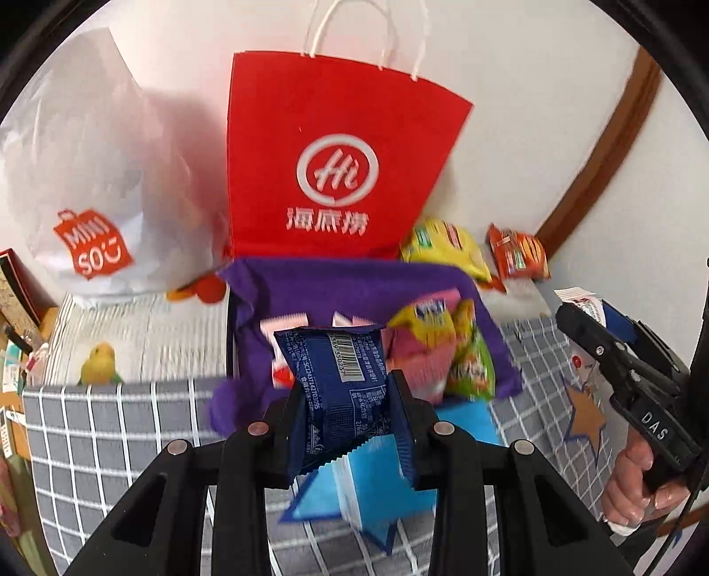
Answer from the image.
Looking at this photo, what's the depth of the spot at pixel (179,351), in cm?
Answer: 25.4 cm.
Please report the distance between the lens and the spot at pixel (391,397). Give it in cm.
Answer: 10.4 cm.
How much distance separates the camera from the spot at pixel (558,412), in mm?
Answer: 313 mm.
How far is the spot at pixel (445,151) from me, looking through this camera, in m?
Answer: 0.241 m.
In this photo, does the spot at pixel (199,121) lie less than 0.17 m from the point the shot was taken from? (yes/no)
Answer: No.
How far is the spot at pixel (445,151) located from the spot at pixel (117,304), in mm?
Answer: 434 mm.
